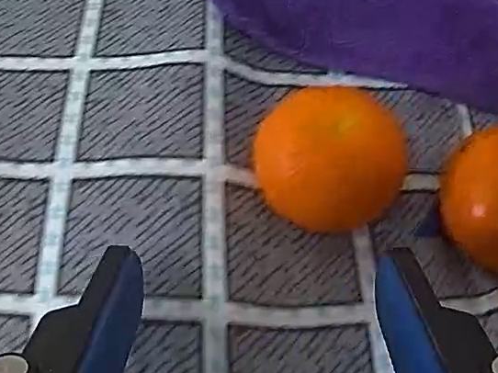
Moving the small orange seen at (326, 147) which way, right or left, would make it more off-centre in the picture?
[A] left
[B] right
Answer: B
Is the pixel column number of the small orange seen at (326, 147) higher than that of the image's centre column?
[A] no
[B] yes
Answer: B
